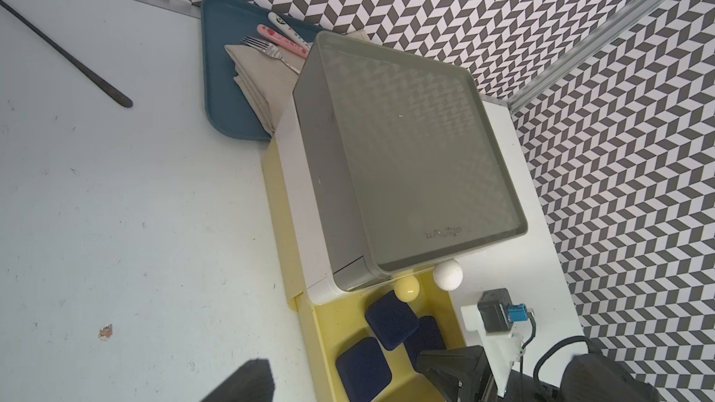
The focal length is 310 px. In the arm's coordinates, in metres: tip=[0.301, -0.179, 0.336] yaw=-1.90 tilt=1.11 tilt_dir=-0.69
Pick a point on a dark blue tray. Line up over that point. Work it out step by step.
Dark blue tray: pixel (229, 83)
Going straight down, the gripper lands at: (227, 378)
Error right in the image ≈ -0.083 m
Error up in the image ≈ 0.326 m
Image right, in the arm's axes = (cos(yaw), sin(yaw)) = (cos(-1.90), sin(-1.90)) = (-0.323, -0.946)
Image up, in the arm's axes = (-sin(yaw), cos(yaw)) = (0.946, -0.323)
Move = error right × image right + error up × image up = -0.083 × (-0.323, -0.946) + 0.326 × (0.946, -0.323) = (0.335, -0.027) m
Goal = tip + move = (0.301, -0.179) + (0.335, -0.027) = (0.636, -0.206) m
Length of the move = √(0.335² + (-0.027)²) = 0.336 m
Lined up before moving (within 0.02 m)? 0.336 ≥ 0.02, so no
